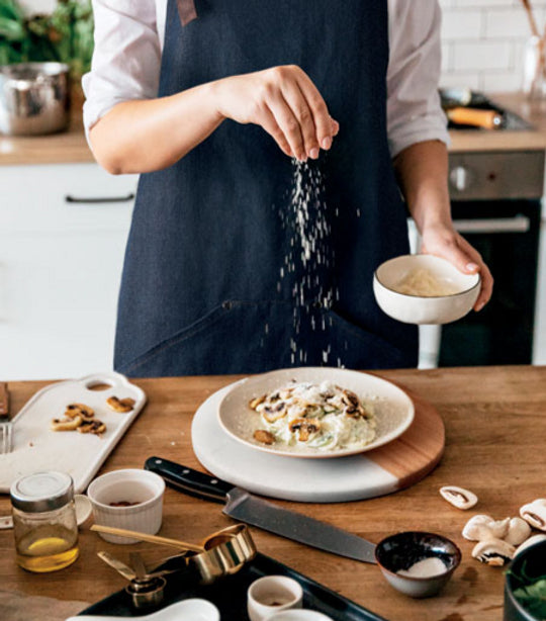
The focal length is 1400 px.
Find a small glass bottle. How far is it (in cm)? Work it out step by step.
Location: (44, 521)
Opposite edges: (41, 472), (47, 570)
Apparent size = √((47 − 41)² + (570 − 472)²) = 98 px
Real size ≈ 10.5 cm
Depth = focal length × real size / apparent size = 1400 × 10.5 / 98 = 150.0 cm
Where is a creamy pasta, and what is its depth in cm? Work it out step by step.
Location: (313, 417)
Opposite edges: (250, 407), (375, 422)
Apparent size = √((375 − 250)² + (422 − 407)²) = 126 px
Real size ≈ 15.5 cm
Depth = focal length × real size / apparent size = 1400 × 15.5 / 126 = 172.2 cm
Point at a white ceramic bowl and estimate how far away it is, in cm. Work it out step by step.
Location: (420, 303)
Opposite edges: (373, 285), (477, 295)
Apparent size = √((477 − 373)² + (295 − 285)²) = 104 px
Real size ≈ 13.4 cm
Depth = focal length × real size / apparent size = 1400 × 13.4 / 104 = 180.4 cm
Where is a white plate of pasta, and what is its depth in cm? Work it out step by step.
Location: (315, 412)
Opposite edges: (218, 412), (413, 412)
Apparent size = 413 − 218 = 195 px
Real size ≈ 24.2 cm
Depth = focal length × real size / apparent size = 1400 × 24.2 / 195 = 173.7 cm
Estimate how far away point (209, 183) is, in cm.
211.5
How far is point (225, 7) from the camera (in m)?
2.04
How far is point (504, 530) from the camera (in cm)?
152.9
